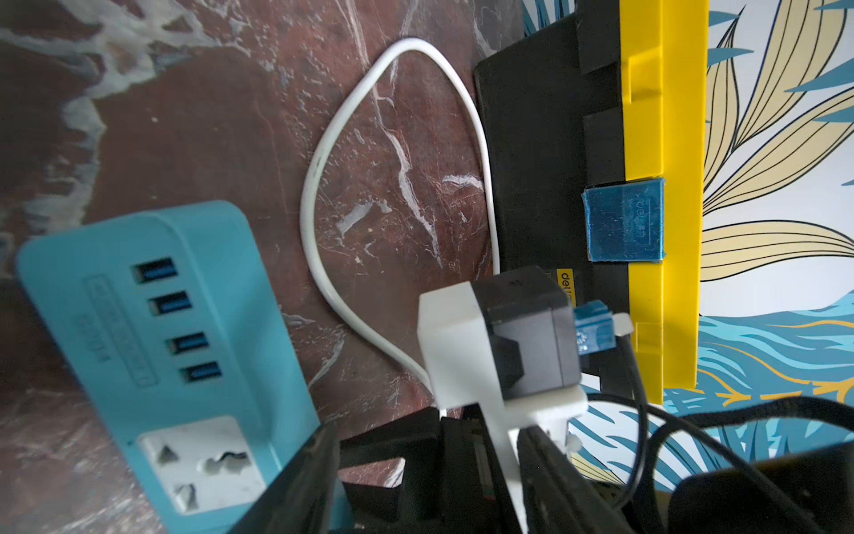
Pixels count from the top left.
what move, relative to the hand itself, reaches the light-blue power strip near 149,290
Left 7.5 cm, up 4.6 cm, forward 0.8 cm
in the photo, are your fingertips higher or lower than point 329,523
Higher
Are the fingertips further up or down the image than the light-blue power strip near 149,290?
Down
